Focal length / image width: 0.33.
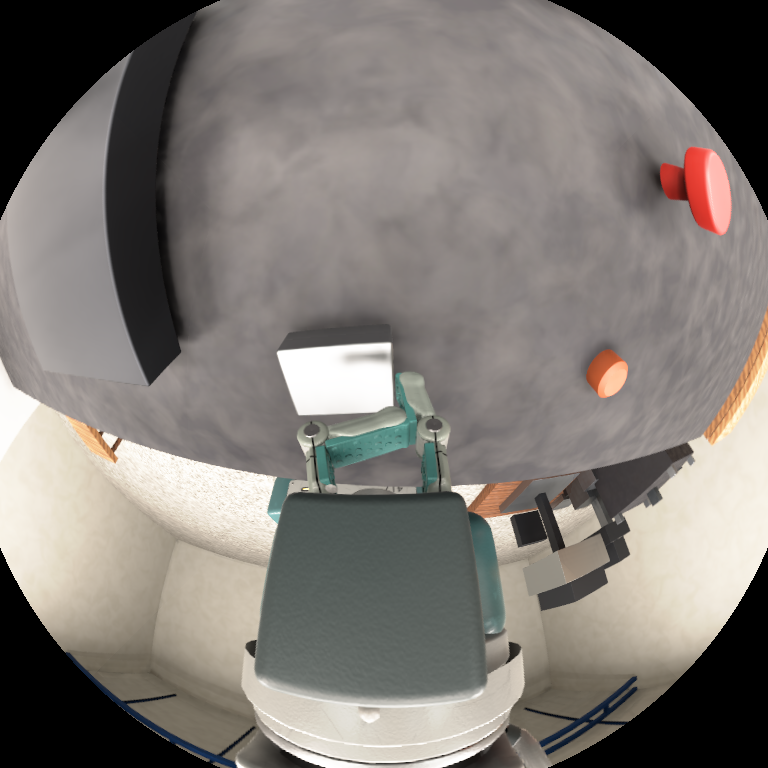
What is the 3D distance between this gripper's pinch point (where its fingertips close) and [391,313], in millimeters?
50

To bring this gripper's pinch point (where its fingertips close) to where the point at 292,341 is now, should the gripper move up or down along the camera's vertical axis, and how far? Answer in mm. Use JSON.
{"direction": "up", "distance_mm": 30}

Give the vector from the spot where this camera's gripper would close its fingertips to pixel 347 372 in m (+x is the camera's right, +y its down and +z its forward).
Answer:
(-0.020, -0.013, 0.012)

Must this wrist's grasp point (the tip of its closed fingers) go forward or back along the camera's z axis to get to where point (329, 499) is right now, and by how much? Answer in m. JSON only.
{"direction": "back", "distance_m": 0.082}

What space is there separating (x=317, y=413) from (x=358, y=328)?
0.057 meters

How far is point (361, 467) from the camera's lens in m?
0.228

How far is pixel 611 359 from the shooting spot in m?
0.142

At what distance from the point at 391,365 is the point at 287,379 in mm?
59

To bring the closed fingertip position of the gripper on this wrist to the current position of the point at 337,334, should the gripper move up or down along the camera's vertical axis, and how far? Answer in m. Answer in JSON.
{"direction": "up", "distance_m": 0.034}

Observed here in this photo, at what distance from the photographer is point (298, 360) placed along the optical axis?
0.416 ft

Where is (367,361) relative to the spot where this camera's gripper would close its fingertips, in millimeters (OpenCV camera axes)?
(-9, -18, 8)

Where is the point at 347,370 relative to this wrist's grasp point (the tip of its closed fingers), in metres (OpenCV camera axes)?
(-0.020, -0.014, 0.012)

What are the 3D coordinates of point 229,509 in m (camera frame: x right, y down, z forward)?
(-1.831, 1.487, 2.332)

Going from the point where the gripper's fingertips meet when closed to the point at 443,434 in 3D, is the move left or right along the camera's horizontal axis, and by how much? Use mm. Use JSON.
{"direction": "right", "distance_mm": 21}

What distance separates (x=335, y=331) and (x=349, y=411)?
0.158 feet

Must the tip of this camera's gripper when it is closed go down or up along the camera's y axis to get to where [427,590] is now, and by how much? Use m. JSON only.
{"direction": "down", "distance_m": 0.020}

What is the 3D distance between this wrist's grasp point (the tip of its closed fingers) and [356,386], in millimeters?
25

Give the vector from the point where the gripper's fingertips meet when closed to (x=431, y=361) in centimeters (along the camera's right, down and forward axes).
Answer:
(3.0, -2.1, 3.8)

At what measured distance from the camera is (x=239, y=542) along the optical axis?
3.336 meters

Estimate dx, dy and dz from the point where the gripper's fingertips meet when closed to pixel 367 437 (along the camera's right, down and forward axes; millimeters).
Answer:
(-7, 13, -27)
